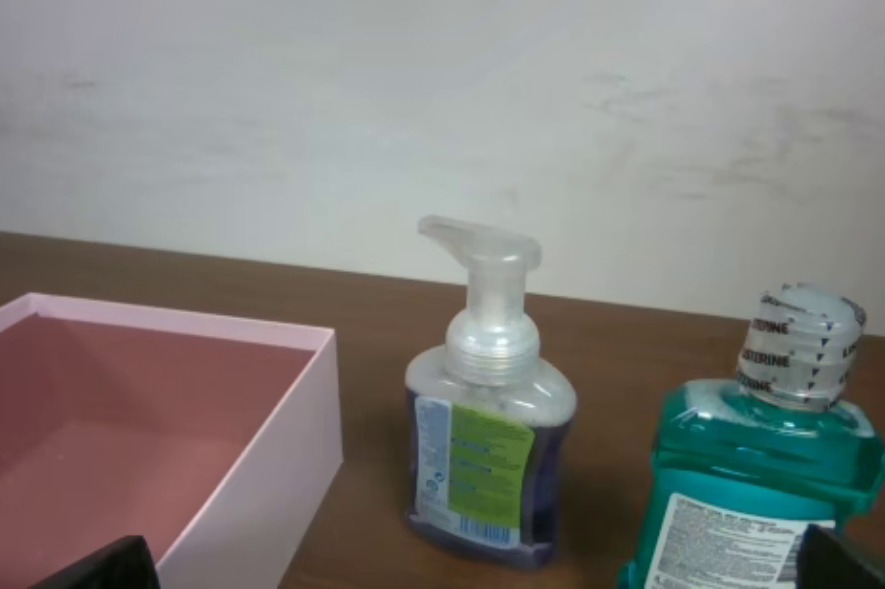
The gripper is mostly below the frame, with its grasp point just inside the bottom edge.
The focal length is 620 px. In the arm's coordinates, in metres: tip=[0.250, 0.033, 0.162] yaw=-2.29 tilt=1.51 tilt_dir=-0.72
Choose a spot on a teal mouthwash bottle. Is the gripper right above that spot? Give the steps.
Teal mouthwash bottle: at (769, 452)
Spot straight below the gripper: below the picture
Offset right in the picture: about 0.108 m
Offset up in the picture: about 0.100 m
Picture right, in the arm's axes = (cos(yaw), sin(yaw)) = (cos(-2.29), sin(-2.29)) = (-0.659, -0.752)
Picture up, in the arm's axes = (-sin(yaw), cos(yaw)) = (0.752, -0.659)
Move = offset right * picture right + offset up * picture up = 0.108 * (-0.659, -0.752) + 0.100 * (0.752, -0.659) = (0.004, -0.147) m
New position = tip + move = (0.250, 0.033) + (0.004, -0.147) = (0.254, -0.114) m
Length of the move = sqrt(0.004^2 + (-0.147)^2) = 0.147 m
Lined up (within 0.02 m)? 0.147 >= 0.02, so no
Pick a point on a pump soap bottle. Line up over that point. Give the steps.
Pump soap bottle: at (488, 394)
Spot straight below the gripper: below the picture
Offset right in the picture: about 0.016 m
Offset up in the picture: about 0.160 m
Picture right, in the arm's axes = (cos(yaw), sin(yaw)) = (cos(-2.29), sin(-2.29)) = (-0.659, -0.752)
Picture up, in the arm's axes = (-sin(yaw), cos(yaw)) = (0.752, -0.659)
Move = offset right * picture right + offset up * picture up = 0.016 * (-0.659, -0.752) + 0.160 * (0.752, -0.659) = (0.110, -0.117) m
New position = tip + move = (0.250, 0.033) + (0.110, -0.117) = (0.360, -0.084) m
Length of the move = sqrt(0.110^2 + (-0.117)^2) = 0.161 m
Lined up already (within 0.02 m)? 0.161 >= 0.02, so no
